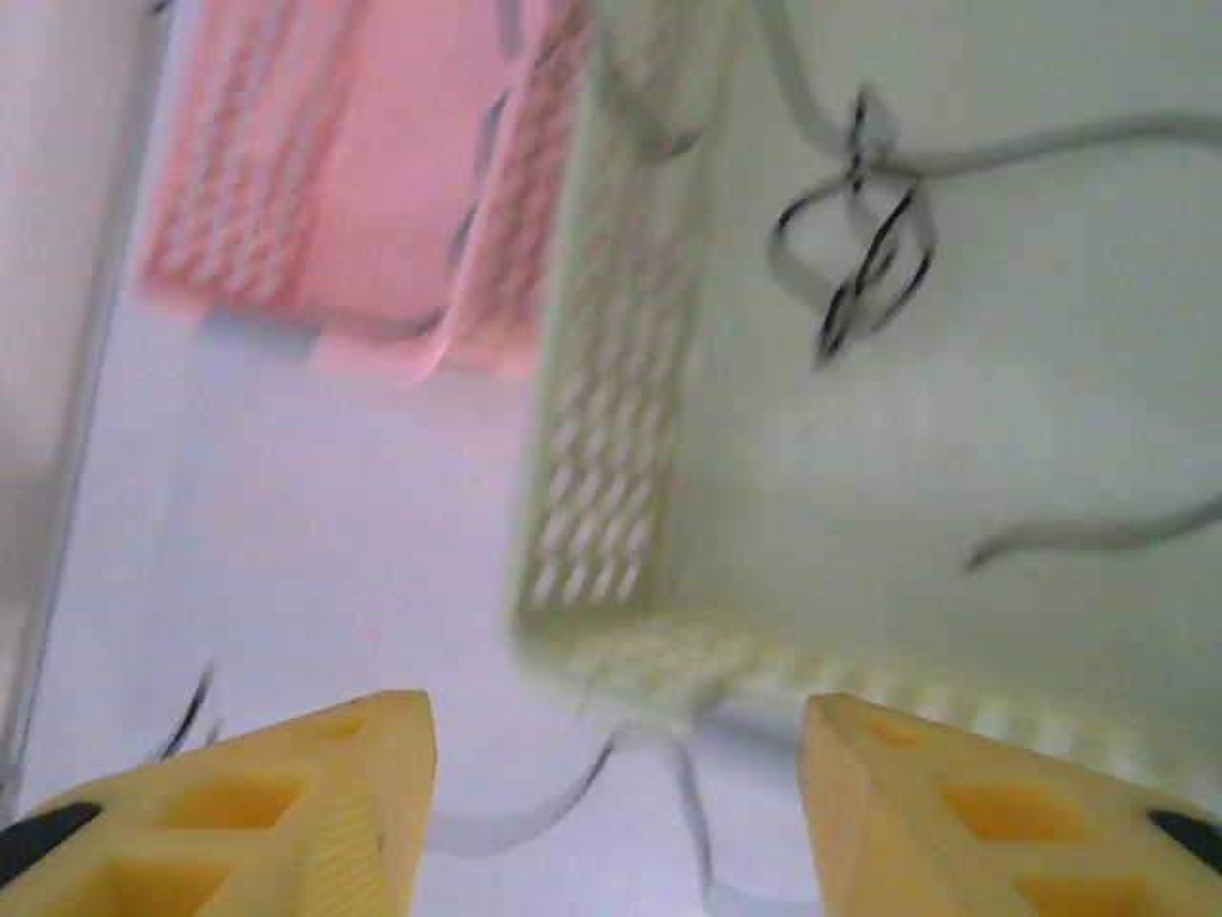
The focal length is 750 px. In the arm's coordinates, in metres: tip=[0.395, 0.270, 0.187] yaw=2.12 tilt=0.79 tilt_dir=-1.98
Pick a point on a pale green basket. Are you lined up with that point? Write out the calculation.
Pale green basket: pixel (642, 602)
Spot straight below the gripper: (883, 634)
Error right in the image ≈ -0.080 m
Error up in the image ≈ 0.009 m
Image right, in the arm's axes = (cos(yaw), sin(yaw)) = (cos(2.12), sin(2.12)) = (-0.522, 0.853)
Image up, in the arm's axes = (-sin(yaw), cos(yaw)) = (-0.853, -0.522)
Move = error right · image right + error up · image up = -0.080 · (-0.522, 0.853) + 0.009 · (-0.853, -0.522) = (0.034, -0.073) m
Goal = tip + move = (0.395, 0.270) + (0.034, -0.073) = (0.429, 0.197) m
Length of the move = √(0.034² + (-0.073)²) = 0.081 m
Lined up (within 0.02 m)? 0.081 ≥ 0.02, so no
